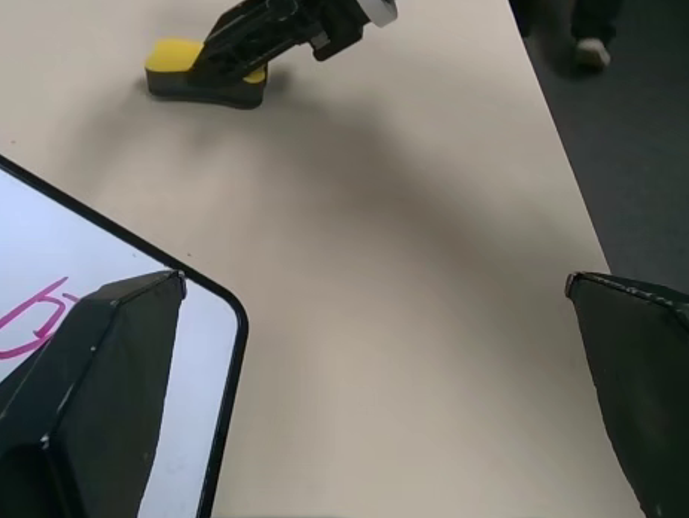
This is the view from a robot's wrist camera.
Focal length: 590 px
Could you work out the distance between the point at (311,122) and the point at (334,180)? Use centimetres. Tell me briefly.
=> Around 5.6 cm.
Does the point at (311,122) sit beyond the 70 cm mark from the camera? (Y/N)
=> N
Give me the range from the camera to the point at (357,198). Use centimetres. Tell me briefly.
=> Approximately 32.1 cm.
